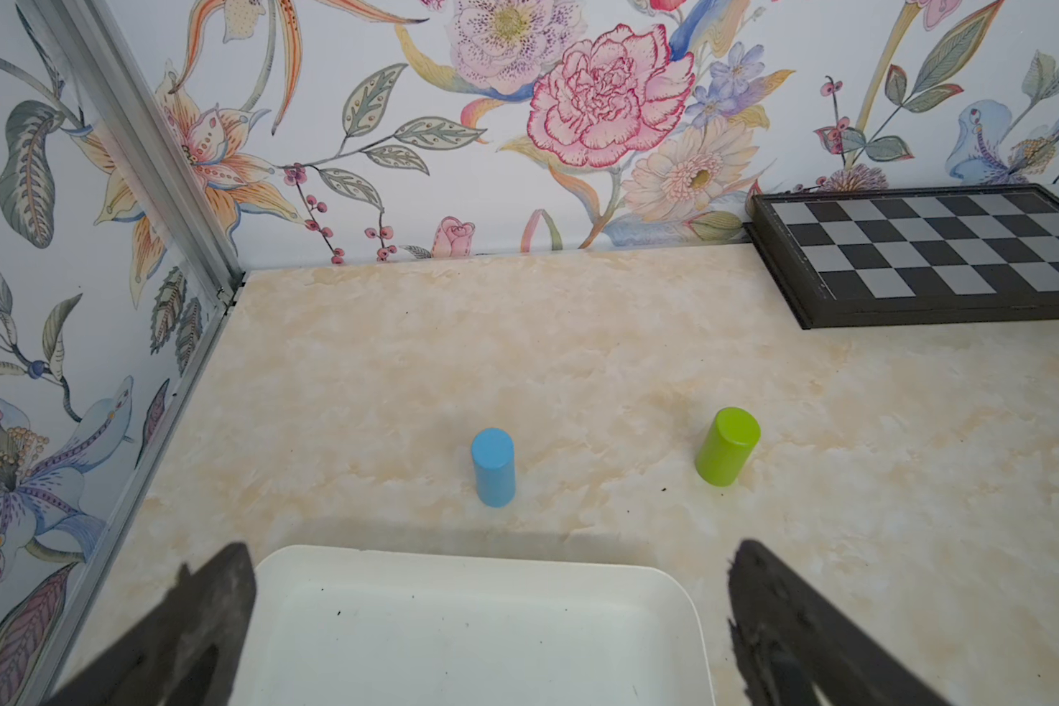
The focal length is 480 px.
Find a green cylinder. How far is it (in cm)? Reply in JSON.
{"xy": [734, 434], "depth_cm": 33.1}
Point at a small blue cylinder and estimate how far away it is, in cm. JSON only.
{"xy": [495, 455], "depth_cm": 32.9}
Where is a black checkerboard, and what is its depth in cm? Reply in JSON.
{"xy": [955, 248], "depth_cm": 47.2}
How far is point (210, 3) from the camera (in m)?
0.409
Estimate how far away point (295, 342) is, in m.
0.487
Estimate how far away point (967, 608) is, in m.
0.303
